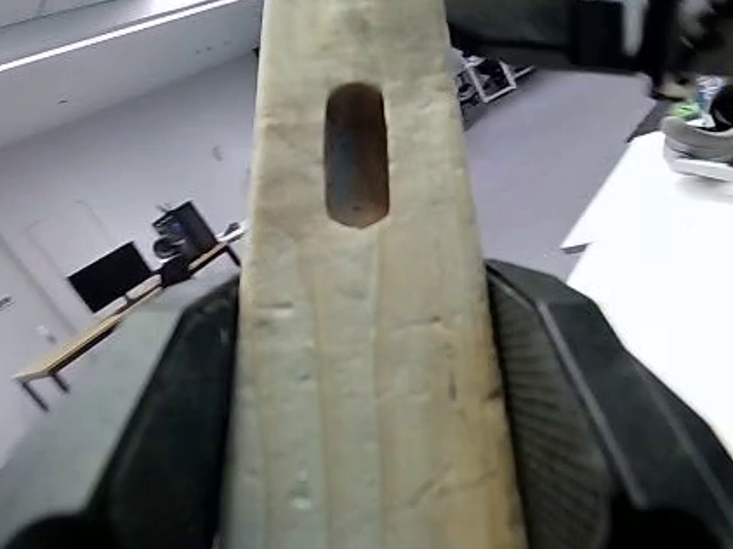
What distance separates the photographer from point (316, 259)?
0.081 metres

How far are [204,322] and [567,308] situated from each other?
0.048 m

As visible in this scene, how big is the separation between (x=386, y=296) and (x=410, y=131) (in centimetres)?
3.0

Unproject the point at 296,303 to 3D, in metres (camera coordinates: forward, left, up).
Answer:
(0.079, 0.011, -0.004)

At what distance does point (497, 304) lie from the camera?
0.081 m

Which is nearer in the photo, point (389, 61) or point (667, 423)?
point (667, 423)

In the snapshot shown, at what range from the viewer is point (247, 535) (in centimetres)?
6.9

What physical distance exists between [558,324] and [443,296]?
1.8cm

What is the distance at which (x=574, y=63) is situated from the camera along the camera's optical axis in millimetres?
172

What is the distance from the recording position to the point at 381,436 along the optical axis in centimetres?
7.4

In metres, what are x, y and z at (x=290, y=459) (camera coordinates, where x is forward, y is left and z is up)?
(0.072, 0.010, -0.025)

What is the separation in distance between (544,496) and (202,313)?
0.049 m

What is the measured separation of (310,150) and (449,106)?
0.025 meters

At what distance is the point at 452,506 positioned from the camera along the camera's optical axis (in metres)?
0.072

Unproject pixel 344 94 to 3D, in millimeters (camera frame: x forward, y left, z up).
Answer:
(94, 4, 33)

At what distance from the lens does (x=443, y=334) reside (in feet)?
0.258

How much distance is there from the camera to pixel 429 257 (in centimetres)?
8.2

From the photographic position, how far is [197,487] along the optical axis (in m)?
0.065

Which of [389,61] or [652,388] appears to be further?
[389,61]
